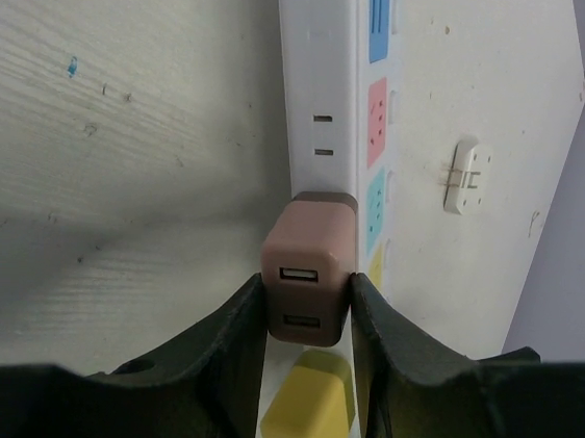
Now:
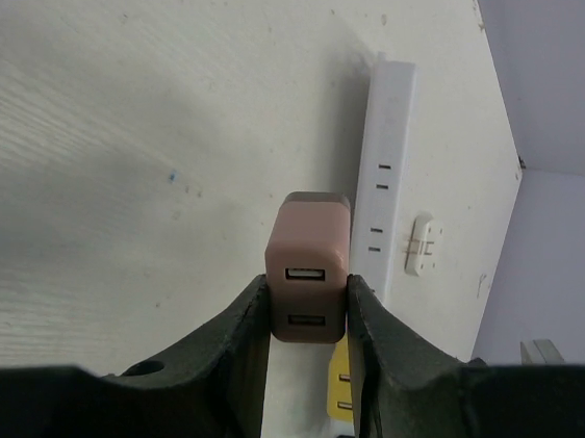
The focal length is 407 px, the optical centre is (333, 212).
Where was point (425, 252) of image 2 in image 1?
[468, 185]
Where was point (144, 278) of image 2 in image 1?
[51, 220]
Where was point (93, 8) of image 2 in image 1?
out of view
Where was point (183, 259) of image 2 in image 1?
[116, 193]
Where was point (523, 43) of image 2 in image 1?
out of view
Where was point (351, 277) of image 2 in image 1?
on the gripper
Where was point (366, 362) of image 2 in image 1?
on the gripper
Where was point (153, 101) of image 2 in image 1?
out of view
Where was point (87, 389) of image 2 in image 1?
on the gripper
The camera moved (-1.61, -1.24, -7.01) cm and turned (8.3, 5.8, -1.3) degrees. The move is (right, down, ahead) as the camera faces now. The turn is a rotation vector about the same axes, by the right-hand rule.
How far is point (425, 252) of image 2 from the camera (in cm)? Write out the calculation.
In image 1: (468, 185)
Lens distortion: small
Corrected for the turn = (468, 185) rotated by (-8.3, -5.8, 1.3) degrees = (424, 247)
Shift in y = 247 − 252 = -5 px, too small to triangulate
Depth by eye ≈ 43.6 cm
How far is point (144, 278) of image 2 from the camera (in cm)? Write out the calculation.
In image 1: (51, 220)
Lens distortion: small
Corrected for the turn = (51, 220) rotated by (-8.3, -5.8, 1.3) degrees = (-20, 275)
Shift in x = -20 − 144 = -164 px
Pixels from centre = -20 − 333 = -353 px
Depth = (focal length × move right − pixels from centre × move ahead) / shift = (407 × (-1.61) − (-353) × (-7.01)) / (-164) = (-655.27 − 2474.53) / (-164) = -3129.8 / (-164) = 19.1 cm
